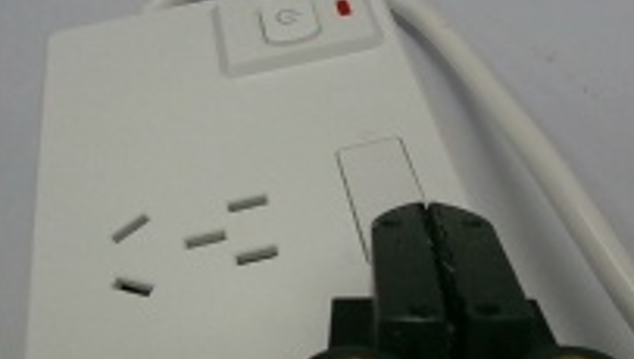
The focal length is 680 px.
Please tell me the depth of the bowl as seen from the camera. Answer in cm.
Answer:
no bowl in this image
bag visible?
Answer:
no
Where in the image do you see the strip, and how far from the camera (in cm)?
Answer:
(x=160, y=266), 12.5 centimeters
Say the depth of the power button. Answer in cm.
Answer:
16.3
